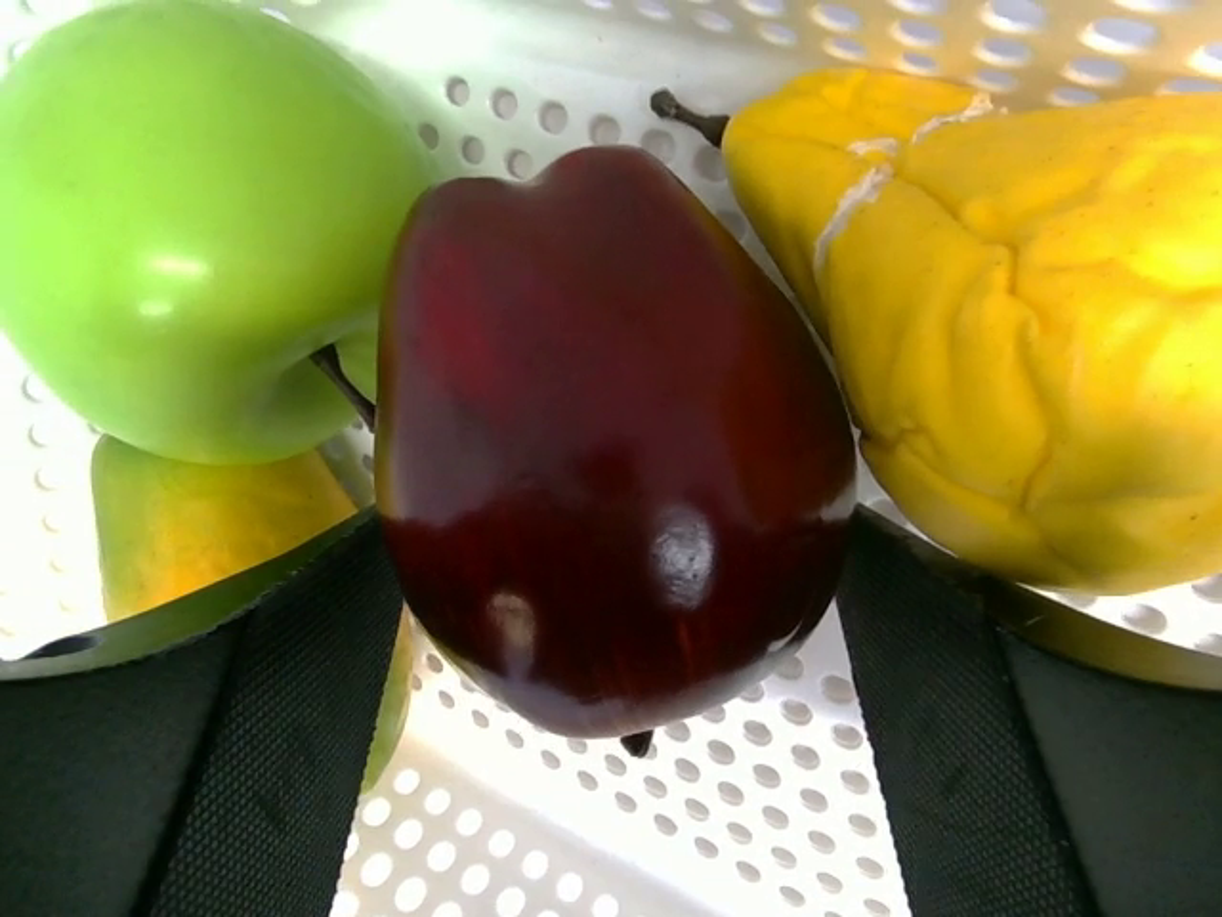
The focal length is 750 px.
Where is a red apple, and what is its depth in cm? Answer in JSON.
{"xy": [611, 365], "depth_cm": 9.5}
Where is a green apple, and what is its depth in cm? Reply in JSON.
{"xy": [174, 213], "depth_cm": 10.9}
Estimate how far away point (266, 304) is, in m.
0.12
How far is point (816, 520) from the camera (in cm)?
10.2
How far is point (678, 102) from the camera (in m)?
0.14
